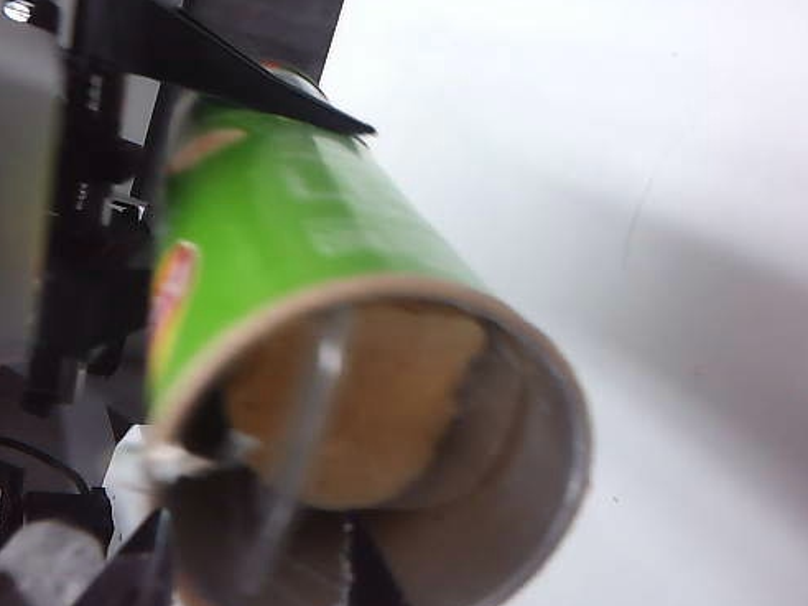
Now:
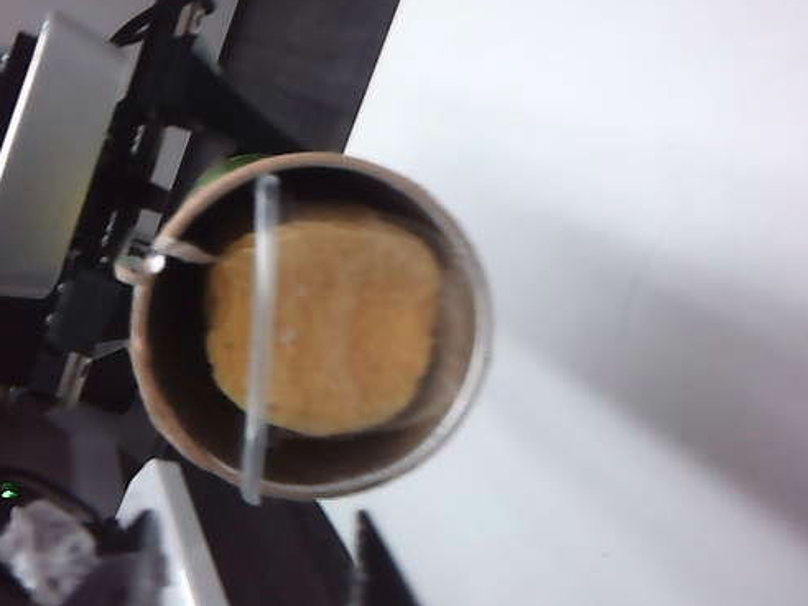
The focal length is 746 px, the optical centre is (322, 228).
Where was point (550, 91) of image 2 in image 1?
[532, 17]
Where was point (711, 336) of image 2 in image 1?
[720, 276]
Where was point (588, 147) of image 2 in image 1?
[576, 76]
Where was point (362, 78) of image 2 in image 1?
[331, 17]
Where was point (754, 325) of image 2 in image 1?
[767, 261]
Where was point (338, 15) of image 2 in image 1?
out of view
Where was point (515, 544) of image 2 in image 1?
hidden
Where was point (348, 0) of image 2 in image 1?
out of view
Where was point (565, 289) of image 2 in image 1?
[557, 231]
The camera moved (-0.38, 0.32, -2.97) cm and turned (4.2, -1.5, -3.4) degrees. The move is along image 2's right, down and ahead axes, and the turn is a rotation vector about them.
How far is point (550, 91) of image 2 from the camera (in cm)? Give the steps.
Same point in image 1: (532, 17)
Lens distortion: small
Corrected for the turn = (532, 17) rotated by (-4.2, 1.5, 3.4) degrees = (560, 87)
Disparity in x = 560 - 550 = 10 px
Pixels from centre = 560 - 322 = 238 px
Depth = (focal length * move right - pixels from centre * move ahead) / disparity = (746 * (-0.38) - 238 * (-2.97)) / 10 = (-283.48 - (-706.86)) / 10 = 423.38 / 10 = 42.3 cm
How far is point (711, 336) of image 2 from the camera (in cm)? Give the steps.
Same point in image 1: (720, 276)
Lens distortion: small
Corrected for the turn = (720, 276) rotated by (-4.2, 1.5, 3.4) degrees = (744, 357)
Disparity in x = 744 - 711 = 33 px
Pixels from centre = 744 - 322 = 422 px
Depth = (focal length * move right - pixels from centre * move ahead) / disparity = (746 * (-0.38) - 422 * (-2.97)) / 33 = (-283.48 - (-1253.34)) / 33 = 969.86 / 33 = 29.4 cm
